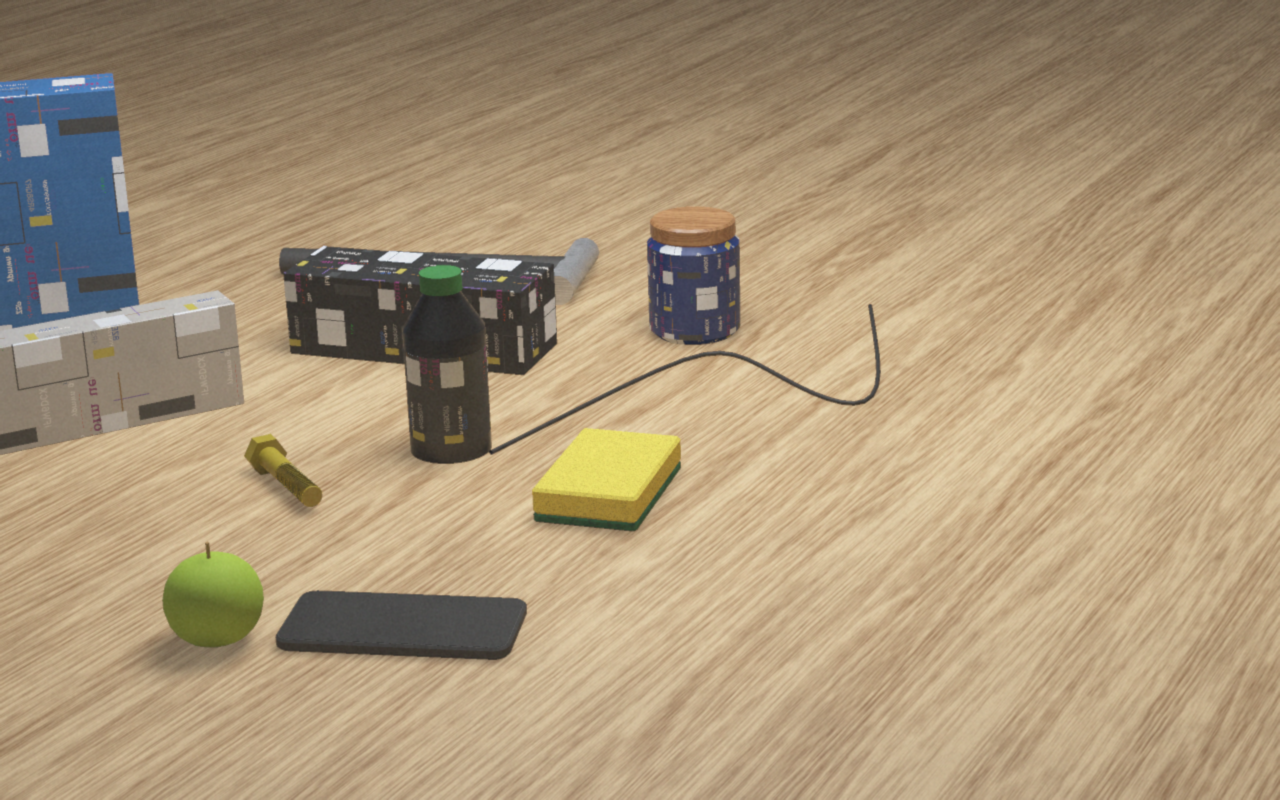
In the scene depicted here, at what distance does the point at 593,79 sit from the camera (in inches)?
107.06

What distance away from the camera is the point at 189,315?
5.554 feet

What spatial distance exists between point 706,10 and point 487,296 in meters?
1.411

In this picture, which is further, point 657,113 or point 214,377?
point 657,113

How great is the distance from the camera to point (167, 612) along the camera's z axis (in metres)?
1.342

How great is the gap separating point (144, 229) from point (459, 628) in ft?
3.143

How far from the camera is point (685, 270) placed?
1805 millimetres

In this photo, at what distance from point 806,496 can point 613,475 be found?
0.135 metres

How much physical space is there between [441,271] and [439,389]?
8.4cm

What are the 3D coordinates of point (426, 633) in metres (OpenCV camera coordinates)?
(-0.128, 0.140, 1.351)

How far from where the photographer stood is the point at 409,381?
5.274 feet

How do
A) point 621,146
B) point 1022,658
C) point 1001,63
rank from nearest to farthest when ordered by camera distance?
point 1022,658
point 621,146
point 1001,63

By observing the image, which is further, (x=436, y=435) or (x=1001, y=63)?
(x=1001, y=63)

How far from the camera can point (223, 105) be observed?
8.692 ft

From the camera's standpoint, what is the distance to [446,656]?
1.336m

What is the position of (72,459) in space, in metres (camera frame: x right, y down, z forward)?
(-0.415, 0.043, 1.644)

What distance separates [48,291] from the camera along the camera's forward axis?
1.858 metres
